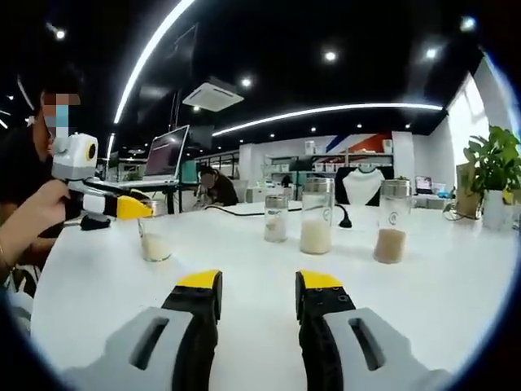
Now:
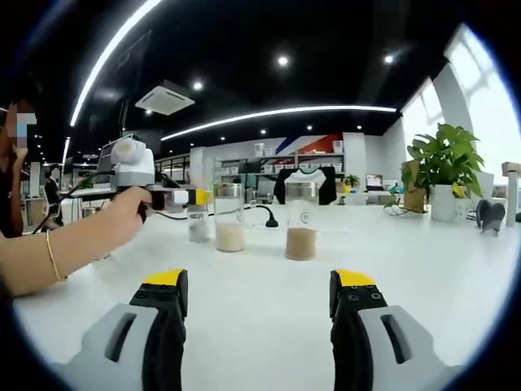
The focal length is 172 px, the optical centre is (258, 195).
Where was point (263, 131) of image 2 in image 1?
[313, 129]
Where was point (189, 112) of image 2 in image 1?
[238, 108]
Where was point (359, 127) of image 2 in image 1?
[407, 126]
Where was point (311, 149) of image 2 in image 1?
[360, 148]
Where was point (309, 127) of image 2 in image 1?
[359, 125]
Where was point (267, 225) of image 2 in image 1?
[341, 225]
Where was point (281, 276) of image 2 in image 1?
[378, 280]
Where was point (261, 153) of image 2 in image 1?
[312, 151]
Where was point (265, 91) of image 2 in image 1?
[314, 88]
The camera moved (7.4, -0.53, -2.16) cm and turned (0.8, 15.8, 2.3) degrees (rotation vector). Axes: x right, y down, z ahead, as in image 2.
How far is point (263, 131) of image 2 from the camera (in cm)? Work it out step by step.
Match in image 1: (313, 129)
Lens distortion: too large to triangulate
Depth ≈ 517.7 cm
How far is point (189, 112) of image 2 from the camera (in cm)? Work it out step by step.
Match in image 1: (238, 108)
Lens distortion: too large to triangulate
Depth ≈ 370.5 cm
